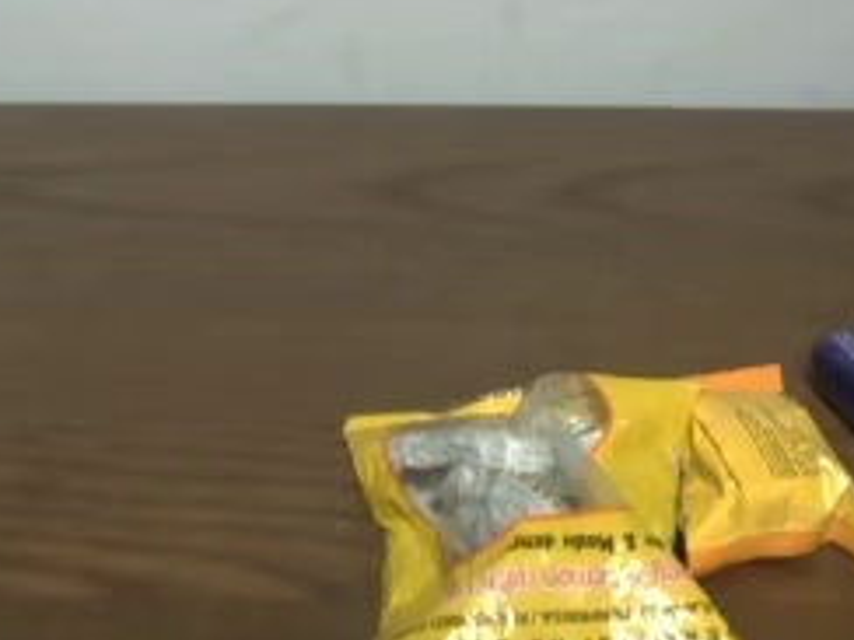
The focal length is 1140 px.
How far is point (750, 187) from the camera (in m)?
0.54
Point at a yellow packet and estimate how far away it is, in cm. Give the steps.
Pixel: (771, 494)
Edge pixels: (684, 484), (848, 473)
Size in the image = √((848 − 684)² + (484 − 473)²) = 164 px
Actual size ≈ 4.8 cm
Depth = focal length × actual size ÷ size in the image = 1140 × 4.8 ÷ 164 = 33.4 cm
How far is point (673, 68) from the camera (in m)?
0.61
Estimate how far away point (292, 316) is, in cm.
44.1
